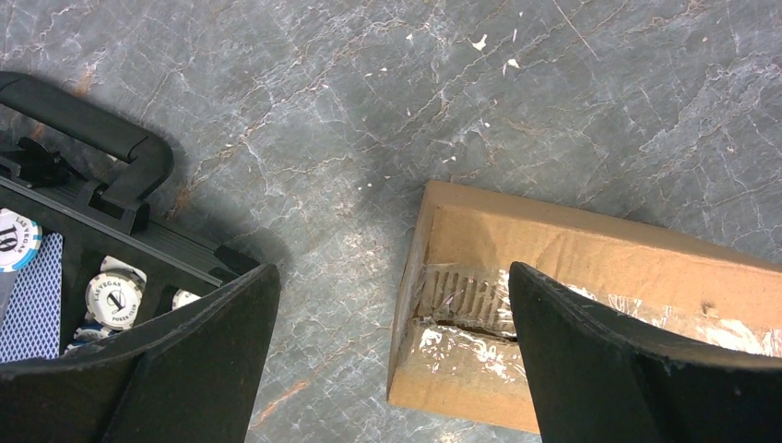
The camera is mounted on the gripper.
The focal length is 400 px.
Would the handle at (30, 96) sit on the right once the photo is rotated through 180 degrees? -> yes
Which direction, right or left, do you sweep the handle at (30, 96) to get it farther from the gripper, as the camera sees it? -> left
